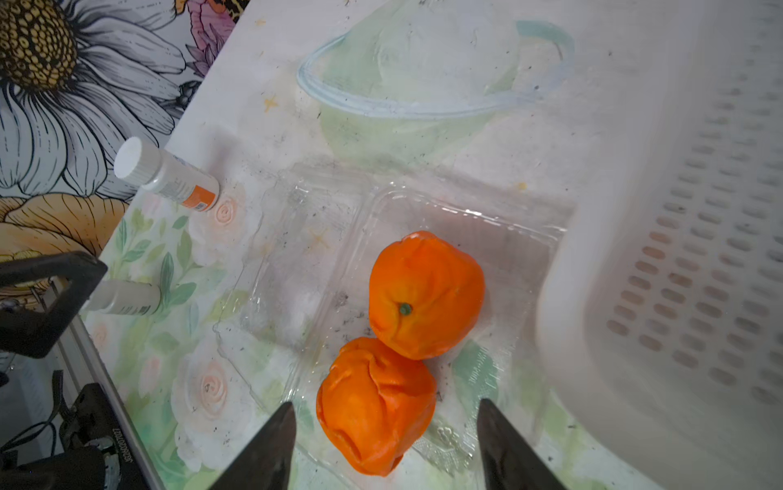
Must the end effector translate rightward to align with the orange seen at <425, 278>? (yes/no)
Yes
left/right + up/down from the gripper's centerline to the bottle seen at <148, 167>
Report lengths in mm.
The move is 222 mm left and 42 mm up.
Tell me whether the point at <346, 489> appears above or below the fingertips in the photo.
In the photo, the point at <346, 489> is below the fingertips.
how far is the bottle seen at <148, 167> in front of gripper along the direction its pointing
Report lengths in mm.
Around 197 mm forward.
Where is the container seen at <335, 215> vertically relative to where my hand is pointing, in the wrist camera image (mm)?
Offset is 4 mm up.
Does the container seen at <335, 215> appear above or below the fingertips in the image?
The container seen at <335, 215> appears above the fingertips in the image.
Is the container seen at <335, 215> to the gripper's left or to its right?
I'm going with left.
